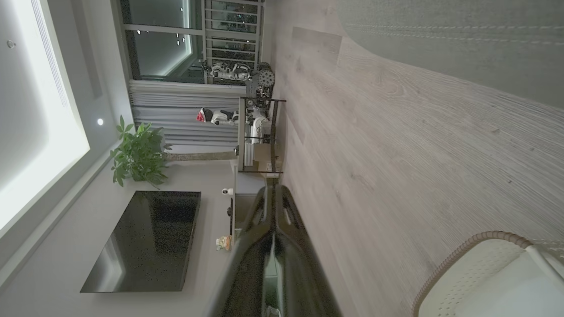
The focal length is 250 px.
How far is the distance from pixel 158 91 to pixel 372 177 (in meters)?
3.585

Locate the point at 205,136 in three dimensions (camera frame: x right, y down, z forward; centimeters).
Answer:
(-120.1, -34.5, 386.3)

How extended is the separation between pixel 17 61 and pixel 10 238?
171.0 cm

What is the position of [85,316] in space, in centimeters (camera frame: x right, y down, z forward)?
(-140.1, 112.8, 170.0)

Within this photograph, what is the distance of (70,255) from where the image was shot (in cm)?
210.0

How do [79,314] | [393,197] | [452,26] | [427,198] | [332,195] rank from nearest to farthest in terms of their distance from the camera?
[452,26] → [427,198] → [393,197] → [332,195] → [79,314]

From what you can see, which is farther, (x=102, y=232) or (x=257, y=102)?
(x=257, y=102)

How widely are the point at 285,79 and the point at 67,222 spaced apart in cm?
264.6

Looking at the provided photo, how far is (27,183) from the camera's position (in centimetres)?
243.3

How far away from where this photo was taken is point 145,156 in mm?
3075

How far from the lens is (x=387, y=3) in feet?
1.069

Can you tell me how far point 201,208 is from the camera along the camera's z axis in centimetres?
265.4

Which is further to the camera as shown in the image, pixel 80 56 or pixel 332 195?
pixel 80 56

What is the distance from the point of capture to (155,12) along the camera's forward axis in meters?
3.336

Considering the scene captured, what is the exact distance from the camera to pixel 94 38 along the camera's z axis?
123.74 inches

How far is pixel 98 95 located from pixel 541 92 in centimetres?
428.8

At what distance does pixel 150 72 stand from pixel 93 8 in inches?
40.82

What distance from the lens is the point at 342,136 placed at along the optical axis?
1.169m

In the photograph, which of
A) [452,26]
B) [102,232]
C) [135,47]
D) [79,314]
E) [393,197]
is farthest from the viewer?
[135,47]

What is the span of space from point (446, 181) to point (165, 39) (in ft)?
13.256

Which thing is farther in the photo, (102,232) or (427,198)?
(102,232)

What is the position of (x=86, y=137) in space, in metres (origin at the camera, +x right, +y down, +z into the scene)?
(-2.519, -0.271, 3.072)

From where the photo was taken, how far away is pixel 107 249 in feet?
6.849
